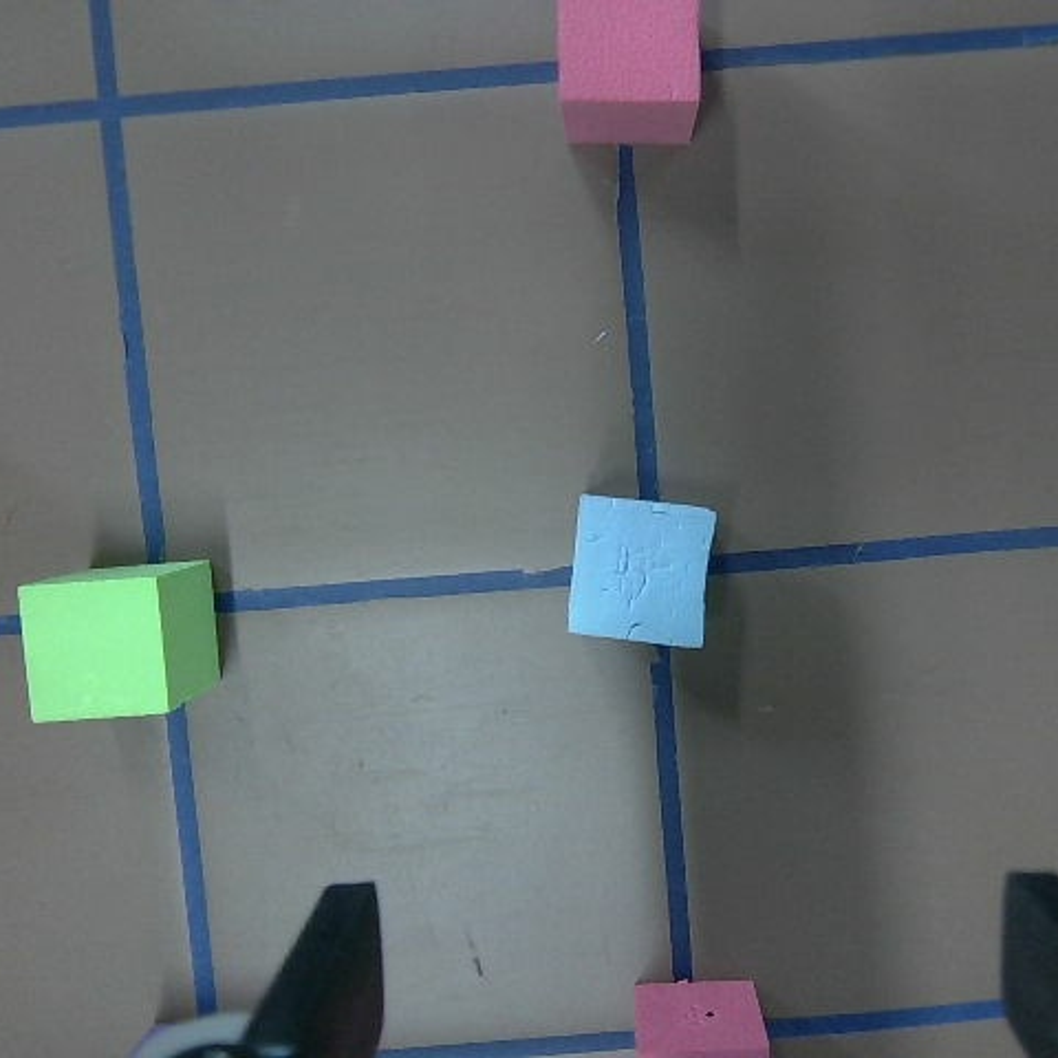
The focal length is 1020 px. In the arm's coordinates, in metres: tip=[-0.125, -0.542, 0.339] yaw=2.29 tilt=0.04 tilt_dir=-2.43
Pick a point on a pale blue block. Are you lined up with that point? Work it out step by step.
Pale blue block: at (640, 552)
Where the gripper would land: (633, 615)
Offset right in the picture ≈ 0.003 m
Offset up in the picture ≈ 0.028 m
Picture right, in the arm's axes = (cos(yaw), sin(yaw)) = (cos(2.29), sin(2.29)) = (-0.659, 0.752)
Picture up, in the arm's axes = (-sin(yaw), cos(yaw)) = (-0.752, -0.659)
Move = offset right · picture right + offset up · picture up = 0.003 · (-0.659, 0.752) + 0.028 · (-0.752, -0.659) = (-0.023, -0.016) m
Goal = tip + move = (-0.125, -0.542) + (-0.023, -0.016) = (-0.148, -0.558) m
Distance to move = √((-0.023)² + (-0.016)²) = 0.028 m
Lined up (within 0.02 m)? 0.028 ≥ 0.02, so no
